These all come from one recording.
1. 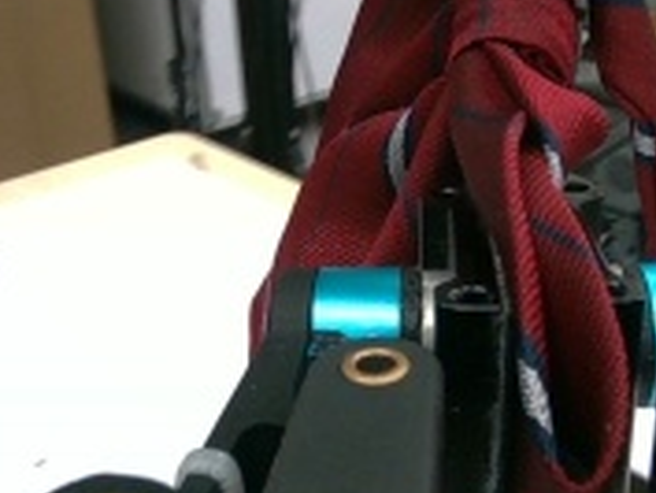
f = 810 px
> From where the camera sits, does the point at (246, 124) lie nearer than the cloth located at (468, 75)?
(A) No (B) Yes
A
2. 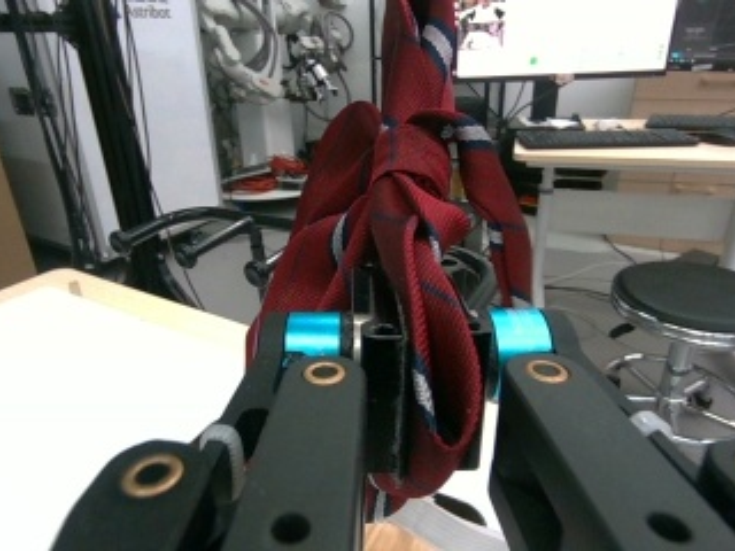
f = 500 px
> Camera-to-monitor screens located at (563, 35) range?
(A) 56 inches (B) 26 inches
A
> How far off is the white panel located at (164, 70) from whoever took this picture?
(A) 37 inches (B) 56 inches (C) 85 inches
C
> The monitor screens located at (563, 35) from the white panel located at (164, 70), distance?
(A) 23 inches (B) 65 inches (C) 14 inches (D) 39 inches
B
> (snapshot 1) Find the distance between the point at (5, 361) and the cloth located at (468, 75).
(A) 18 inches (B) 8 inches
A
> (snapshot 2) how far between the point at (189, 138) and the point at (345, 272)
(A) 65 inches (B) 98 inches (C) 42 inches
B
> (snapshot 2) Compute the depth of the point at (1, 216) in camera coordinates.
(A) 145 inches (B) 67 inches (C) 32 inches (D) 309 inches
B
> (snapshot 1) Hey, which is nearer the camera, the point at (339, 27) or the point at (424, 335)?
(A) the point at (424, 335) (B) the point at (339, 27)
A
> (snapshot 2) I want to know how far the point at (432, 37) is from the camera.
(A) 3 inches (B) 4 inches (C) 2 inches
B
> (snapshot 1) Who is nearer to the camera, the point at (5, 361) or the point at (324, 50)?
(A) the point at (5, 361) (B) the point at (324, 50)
A
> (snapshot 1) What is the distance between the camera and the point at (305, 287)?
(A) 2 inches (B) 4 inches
B
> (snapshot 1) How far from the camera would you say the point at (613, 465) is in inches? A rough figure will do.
3 inches.
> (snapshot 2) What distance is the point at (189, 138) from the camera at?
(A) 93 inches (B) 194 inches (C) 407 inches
A
